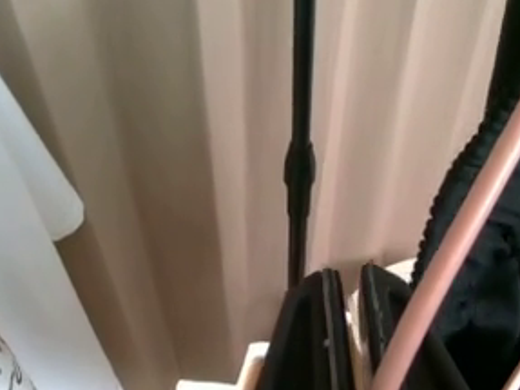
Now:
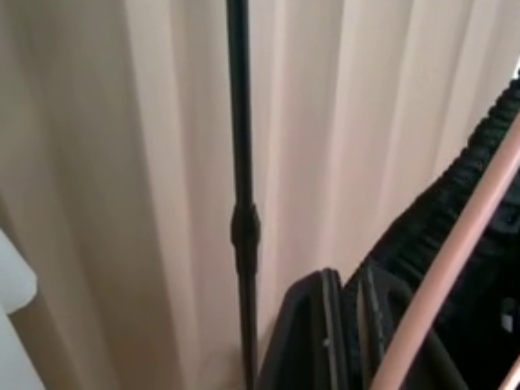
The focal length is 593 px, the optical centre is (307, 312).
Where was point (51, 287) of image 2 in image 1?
[99, 214]
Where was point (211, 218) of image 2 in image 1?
[266, 157]
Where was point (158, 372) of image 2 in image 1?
[203, 312]
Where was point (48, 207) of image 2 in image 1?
[99, 134]
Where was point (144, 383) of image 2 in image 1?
[188, 322]
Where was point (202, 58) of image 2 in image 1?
out of view
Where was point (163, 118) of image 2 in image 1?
[223, 47]
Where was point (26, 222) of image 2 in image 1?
[76, 148]
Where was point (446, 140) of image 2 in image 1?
out of view
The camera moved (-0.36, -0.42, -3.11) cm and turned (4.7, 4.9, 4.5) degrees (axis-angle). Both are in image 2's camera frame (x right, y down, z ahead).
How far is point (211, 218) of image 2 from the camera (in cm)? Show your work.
In image 1: (266, 157)
Lens distortion: small
Without the rotation = (266, 157) rotated by (-4.7, -4.9, -4.5) degrees = (206, 212)
Disparity in y = 212 - 218 = -6 px, too small to triangulate
Depth ≈ 107.2 cm
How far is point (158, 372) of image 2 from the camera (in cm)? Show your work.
In image 1: (203, 312)
Lens distortion: small
Without the rotation = (203, 312) rotated by (-4.7, -4.9, -4.5) degrees = (152, 372)
Disparity in x = 152 - 158 = -6 px, too small to triangulate
Depth ≈ 118.2 cm
